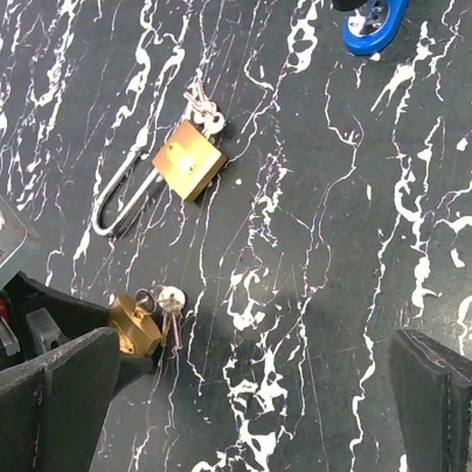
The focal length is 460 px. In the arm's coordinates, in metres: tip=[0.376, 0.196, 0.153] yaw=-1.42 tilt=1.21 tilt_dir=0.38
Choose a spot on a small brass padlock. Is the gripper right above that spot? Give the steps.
Small brass padlock: pixel (140, 335)
Going straight down, the gripper lands at: (380, 366)
Gap right in the image ≈ -0.166 m
Gap up in the image ≈ 0.028 m
Image right, in the arm's axes = (cos(yaw), sin(yaw)) = (cos(-1.42), sin(-1.42)) = (0.150, -0.989)
Image up, in the arm's axes = (-sin(yaw), cos(yaw)) = (0.989, 0.150)
Move = gap right · image right + gap up · image up = -0.166 · (0.150, -0.989) + 0.028 · (0.989, 0.150) = (0.003, 0.168) m
Target = tip + move = (0.376, 0.196) + (0.003, 0.168) = (0.379, 0.364) m
Length of the move = √(0.003² + 0.168²) = 0.168 m
Lined up (within 0.02 m)? 0.168 ≥ 0.02, so no
